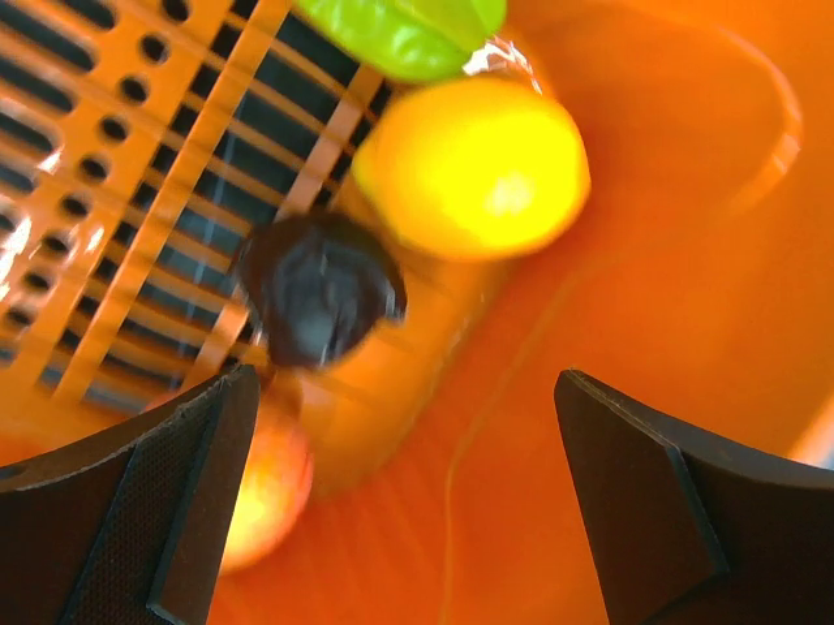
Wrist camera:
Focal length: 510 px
In the image, should the peach-orange ball seen at (267, 488) move up or down to reach the yellow-orange fruit seen at (476, 163)? Answer: Up.
Looking at the picture, would you say the yellow-orange fruit seen at (476, 163) is left or right of the peach-orange ball seen at (267, 488)? Answer: Right.
